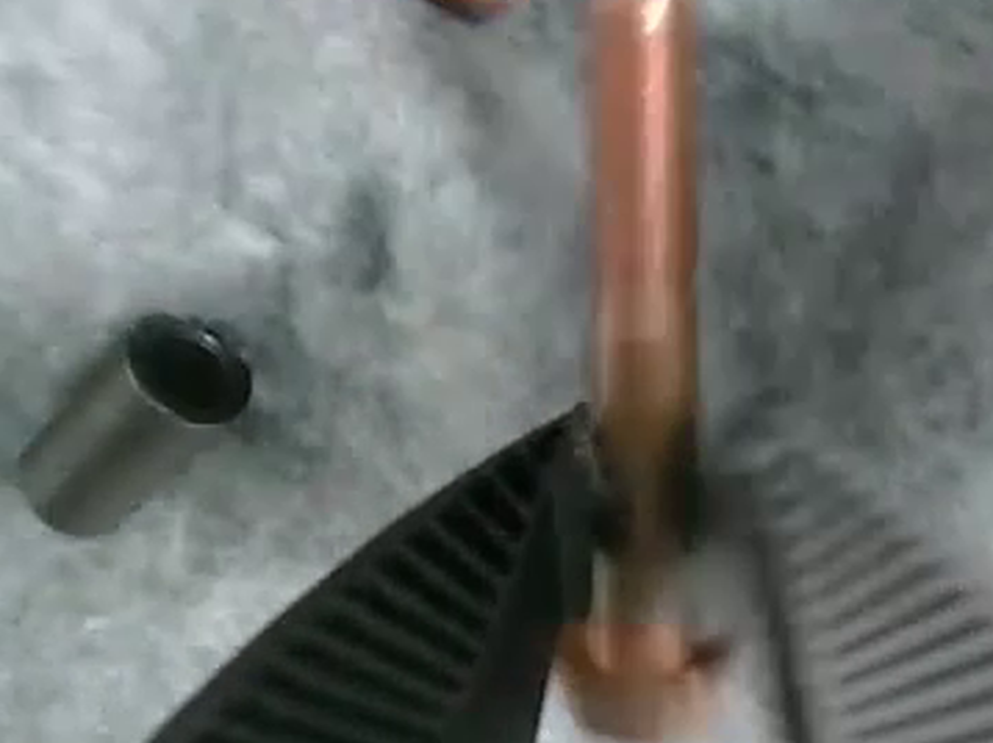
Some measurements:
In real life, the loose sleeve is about 0.04 m long.
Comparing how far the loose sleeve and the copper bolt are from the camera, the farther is the loose sleeve.
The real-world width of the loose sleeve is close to 0.02 m.
